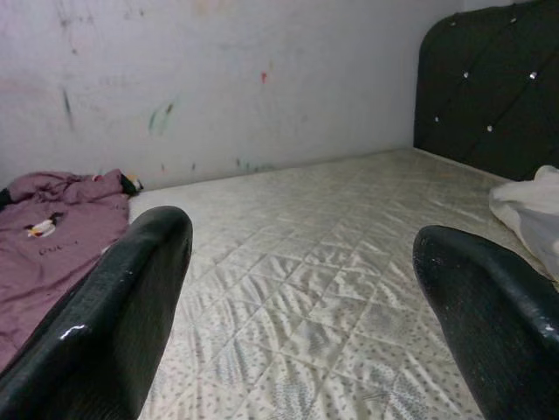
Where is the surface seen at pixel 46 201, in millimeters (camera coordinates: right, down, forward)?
(-782, -25, 1175)

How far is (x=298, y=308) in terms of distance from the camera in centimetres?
69.6

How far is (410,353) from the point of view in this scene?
0.57 meters

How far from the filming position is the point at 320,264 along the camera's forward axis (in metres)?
0.83

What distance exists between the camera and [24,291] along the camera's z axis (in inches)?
29.86

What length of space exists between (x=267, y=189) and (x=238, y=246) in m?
0.40

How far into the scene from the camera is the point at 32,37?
112.2cm

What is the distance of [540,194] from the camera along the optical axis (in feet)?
2.66

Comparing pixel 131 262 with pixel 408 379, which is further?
pixel 408 379

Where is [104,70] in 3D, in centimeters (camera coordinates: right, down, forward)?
(-60.9, -47.5, 121.1)

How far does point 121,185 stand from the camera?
4.154 feet

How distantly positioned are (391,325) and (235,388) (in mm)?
290

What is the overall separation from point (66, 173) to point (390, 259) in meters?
1.15

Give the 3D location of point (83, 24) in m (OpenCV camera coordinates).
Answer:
(-0.644, -0.599, 1.147)

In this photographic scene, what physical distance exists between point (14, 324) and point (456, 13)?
174.8 centimetres

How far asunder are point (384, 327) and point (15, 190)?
1.24 metres

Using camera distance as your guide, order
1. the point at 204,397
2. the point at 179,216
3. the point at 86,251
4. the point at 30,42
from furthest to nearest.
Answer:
1. the point at 30,42
2. the point at 86,251
3. the point at 204,397
4. the point at 179,216

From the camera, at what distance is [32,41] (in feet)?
3.69

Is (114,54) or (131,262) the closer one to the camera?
(131,262)

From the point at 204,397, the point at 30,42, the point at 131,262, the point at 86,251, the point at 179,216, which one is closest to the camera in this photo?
the point at 131,262

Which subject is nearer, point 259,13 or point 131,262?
point 131,262

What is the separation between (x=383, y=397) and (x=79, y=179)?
3.996ft

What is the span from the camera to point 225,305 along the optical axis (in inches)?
28.19
